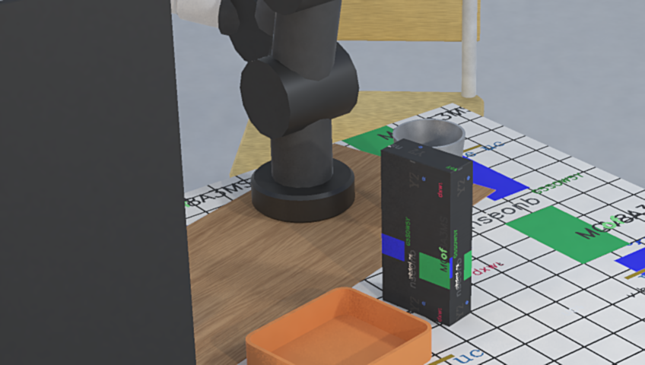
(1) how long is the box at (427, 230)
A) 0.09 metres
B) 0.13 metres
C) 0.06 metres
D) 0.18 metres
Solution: D
